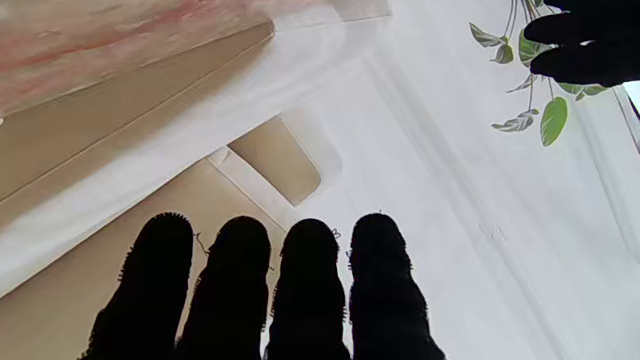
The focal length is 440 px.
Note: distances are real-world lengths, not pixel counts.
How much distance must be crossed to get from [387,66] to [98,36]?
0.500m

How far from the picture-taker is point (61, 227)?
46.0 centimetres

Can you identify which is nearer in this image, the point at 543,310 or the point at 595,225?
the point at 543,310

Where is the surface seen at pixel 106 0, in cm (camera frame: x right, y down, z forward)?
(-15.3, -12.8, 30.6)

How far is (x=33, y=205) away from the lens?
17.61 inches

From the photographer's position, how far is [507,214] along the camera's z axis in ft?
2.745

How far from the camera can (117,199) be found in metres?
0.495

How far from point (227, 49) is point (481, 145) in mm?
499

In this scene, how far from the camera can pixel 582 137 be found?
3.284 feet

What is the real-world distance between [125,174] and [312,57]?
1.108 ft

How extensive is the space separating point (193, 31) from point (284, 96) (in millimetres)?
183

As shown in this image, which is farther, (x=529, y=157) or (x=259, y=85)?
(x=529, y=157)

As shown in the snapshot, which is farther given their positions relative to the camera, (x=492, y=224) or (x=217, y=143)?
(x=492, y=224)

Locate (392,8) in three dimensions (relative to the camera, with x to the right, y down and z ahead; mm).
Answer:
(128, -305, 780)

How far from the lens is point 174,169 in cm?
53.5

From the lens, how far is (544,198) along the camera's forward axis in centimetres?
90.3

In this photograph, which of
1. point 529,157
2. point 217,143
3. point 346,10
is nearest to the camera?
point 217,143

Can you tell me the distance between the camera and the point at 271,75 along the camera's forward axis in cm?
64.3

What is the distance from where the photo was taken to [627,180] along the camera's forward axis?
107.8 centimetres

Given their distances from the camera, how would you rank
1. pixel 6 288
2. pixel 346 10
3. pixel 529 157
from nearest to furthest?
pixel 6 288 → pixel 346 10 → pixel 529 157

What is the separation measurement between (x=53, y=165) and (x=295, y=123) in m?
0.313

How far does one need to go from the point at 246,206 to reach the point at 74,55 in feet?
0.874

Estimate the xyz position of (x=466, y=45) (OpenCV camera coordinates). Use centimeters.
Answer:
(28.4, -26.3, 86.2)
